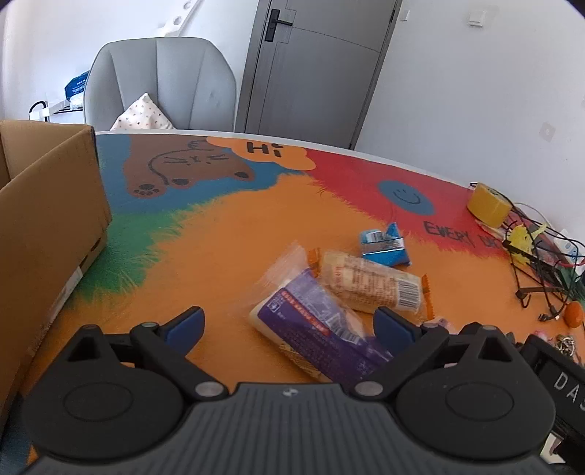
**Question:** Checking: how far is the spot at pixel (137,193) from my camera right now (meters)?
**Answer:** 0.229 m

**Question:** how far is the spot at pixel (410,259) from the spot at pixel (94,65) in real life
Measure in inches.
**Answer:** 30.6 in

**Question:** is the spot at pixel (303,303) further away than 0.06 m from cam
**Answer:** yep

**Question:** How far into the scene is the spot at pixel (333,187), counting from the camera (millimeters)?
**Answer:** 312 mm

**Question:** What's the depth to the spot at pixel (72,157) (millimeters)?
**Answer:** 107 mm

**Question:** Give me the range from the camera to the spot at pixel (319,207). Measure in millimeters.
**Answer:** 273 mm

